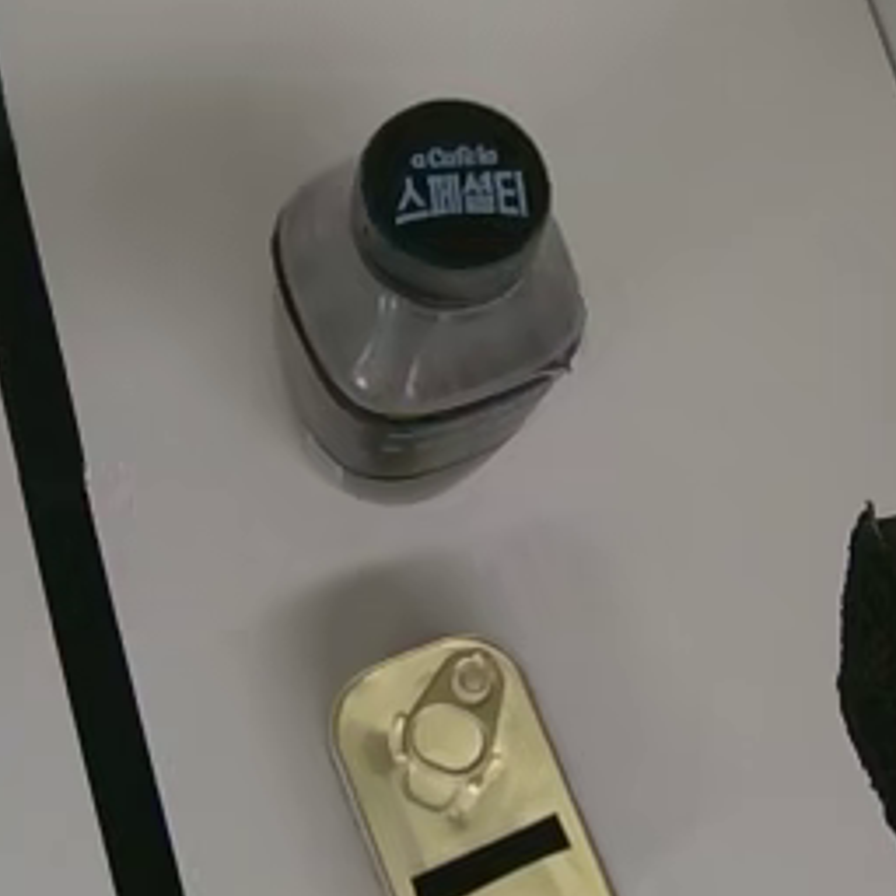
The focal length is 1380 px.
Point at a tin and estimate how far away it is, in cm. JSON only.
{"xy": [481, 831], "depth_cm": 36.2}
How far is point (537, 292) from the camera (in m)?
0.300
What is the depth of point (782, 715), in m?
0.426
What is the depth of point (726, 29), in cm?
48.4
